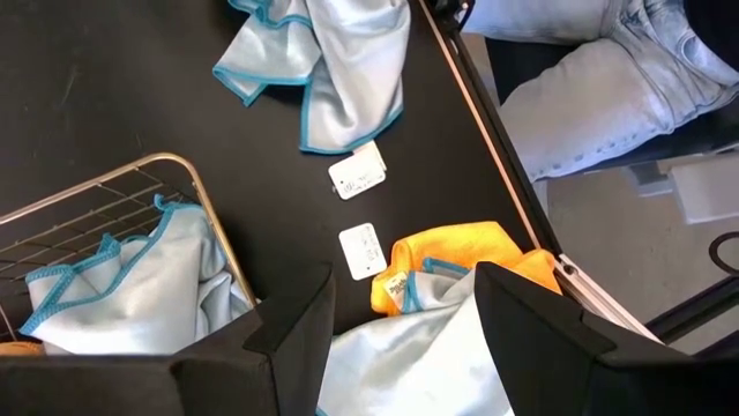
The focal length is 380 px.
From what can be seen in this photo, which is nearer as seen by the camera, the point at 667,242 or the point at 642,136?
the point at 642,136

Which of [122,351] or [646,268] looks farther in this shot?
[646,268]

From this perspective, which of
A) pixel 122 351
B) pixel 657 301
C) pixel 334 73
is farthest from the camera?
pixel 657 301

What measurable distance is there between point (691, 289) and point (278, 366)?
1.750 metres

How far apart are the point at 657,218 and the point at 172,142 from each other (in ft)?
5.202

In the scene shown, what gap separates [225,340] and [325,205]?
31.3 cm

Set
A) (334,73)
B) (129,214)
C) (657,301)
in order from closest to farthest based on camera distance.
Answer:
(129,214), (334,73), (657,301)

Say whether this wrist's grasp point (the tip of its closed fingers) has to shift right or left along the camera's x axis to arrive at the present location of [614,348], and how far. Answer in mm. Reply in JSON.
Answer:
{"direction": "right", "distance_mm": 28}

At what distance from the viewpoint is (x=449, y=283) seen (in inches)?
13.27

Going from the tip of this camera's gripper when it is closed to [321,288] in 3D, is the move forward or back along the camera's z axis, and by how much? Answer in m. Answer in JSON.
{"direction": "back", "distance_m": 0.025}

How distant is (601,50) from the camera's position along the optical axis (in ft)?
2.163

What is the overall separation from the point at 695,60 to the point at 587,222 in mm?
790

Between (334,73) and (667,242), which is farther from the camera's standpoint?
(667,242)

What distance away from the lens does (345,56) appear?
36.8 cm

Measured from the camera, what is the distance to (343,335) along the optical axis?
34.8 cm

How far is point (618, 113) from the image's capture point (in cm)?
63.7

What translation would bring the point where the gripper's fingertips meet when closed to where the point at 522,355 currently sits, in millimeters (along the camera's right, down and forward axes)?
(21, 11, -31)

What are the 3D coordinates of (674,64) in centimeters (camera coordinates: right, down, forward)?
(51.1, -24.9, 62.6)

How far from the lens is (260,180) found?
0.367 meters

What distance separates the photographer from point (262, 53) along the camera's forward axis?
0.374m

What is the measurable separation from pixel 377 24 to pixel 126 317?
0.330m

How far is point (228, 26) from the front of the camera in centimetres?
37.8

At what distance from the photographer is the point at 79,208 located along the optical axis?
343 millimetres

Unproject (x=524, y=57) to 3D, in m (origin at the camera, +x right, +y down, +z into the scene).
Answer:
(0.292, -0.296, 0.714)

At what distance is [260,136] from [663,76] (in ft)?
2.226

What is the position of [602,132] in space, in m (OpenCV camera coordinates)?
(0.400, -0.138, 0.647)

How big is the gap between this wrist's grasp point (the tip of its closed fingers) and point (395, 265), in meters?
0.254
